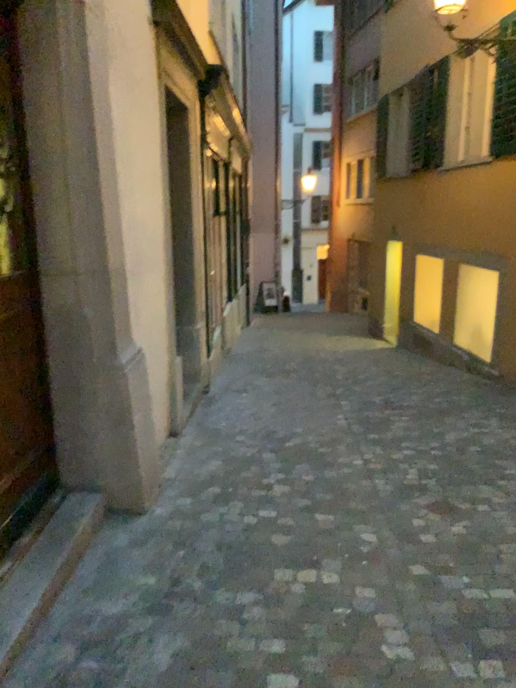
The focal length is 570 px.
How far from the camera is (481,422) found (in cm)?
498

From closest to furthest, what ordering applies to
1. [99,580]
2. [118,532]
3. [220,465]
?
1. [99,580]
2. [118,532]
3. [220,465]

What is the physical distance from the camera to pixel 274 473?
3686 mm

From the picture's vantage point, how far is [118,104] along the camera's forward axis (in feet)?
10.7

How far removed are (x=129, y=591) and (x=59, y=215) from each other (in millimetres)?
1662

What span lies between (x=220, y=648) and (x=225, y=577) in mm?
442

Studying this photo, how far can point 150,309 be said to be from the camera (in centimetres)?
371

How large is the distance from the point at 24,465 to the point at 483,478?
2.76 m

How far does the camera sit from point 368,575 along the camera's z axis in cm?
250

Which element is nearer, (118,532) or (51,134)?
(51,134)

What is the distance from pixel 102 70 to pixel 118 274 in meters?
0.95

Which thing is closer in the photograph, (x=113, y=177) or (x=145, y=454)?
(x=113, y=177)

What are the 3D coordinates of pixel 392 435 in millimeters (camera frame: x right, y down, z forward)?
(1088, 795, 4609)

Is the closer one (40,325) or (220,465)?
(40,325)

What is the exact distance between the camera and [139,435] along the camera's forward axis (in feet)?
9.89

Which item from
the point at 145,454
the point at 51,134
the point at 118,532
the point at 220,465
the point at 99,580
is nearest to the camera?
the point at 99,580

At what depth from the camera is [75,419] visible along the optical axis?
286 cm

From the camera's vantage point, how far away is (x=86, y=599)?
223cm

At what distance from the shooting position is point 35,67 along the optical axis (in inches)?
97.7

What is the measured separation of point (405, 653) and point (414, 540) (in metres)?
0.89

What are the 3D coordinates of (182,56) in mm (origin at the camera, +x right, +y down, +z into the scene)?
(-569, -2148, 4402)

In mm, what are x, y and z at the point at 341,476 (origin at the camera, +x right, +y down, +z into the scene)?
(543, 896, 3693)

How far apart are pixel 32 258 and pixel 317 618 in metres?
1.91
